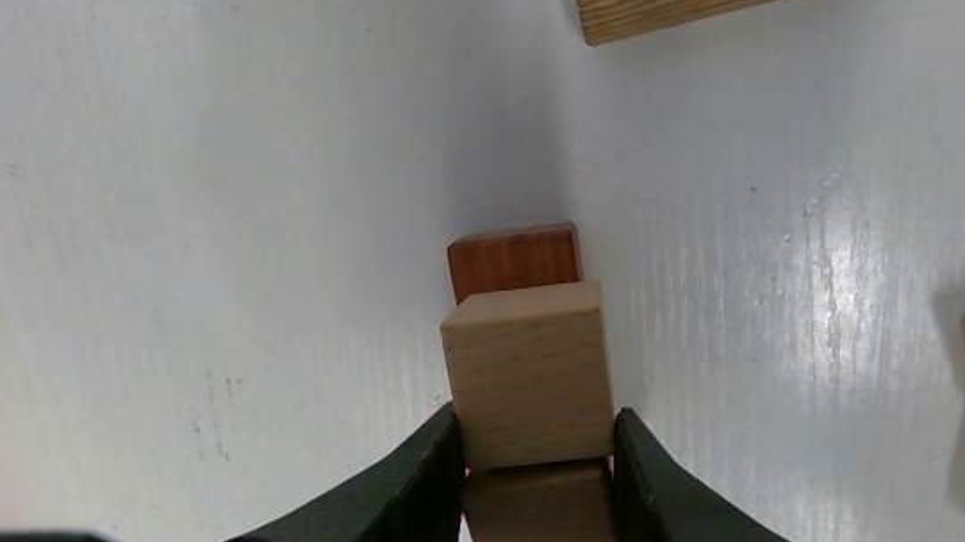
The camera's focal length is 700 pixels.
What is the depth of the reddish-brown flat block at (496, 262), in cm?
16.0
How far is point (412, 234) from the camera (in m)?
0.17
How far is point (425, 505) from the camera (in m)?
0.10
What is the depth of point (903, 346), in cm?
17.3
